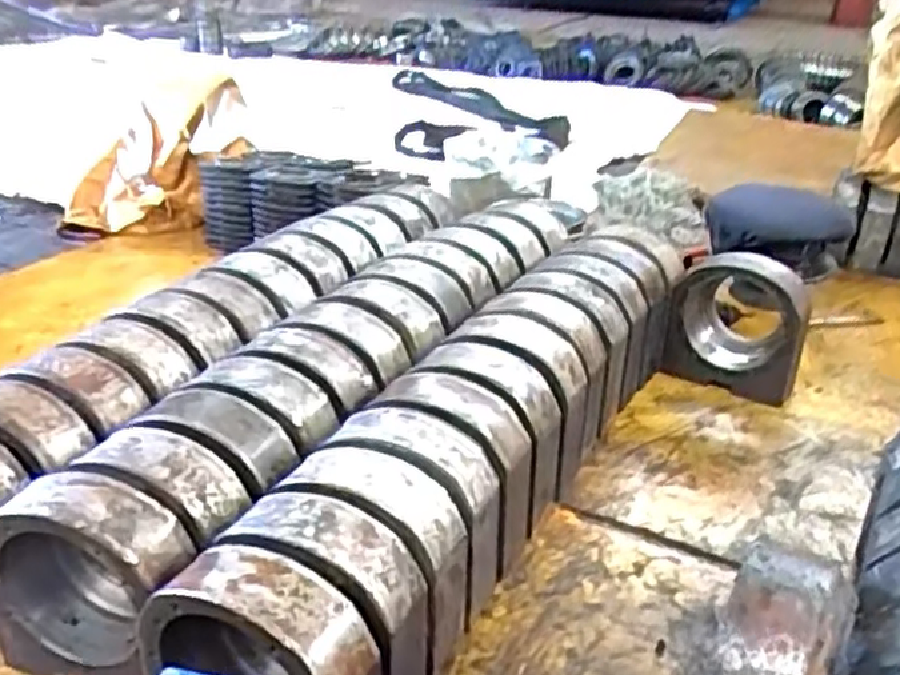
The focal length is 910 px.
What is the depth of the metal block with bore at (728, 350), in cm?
160.9
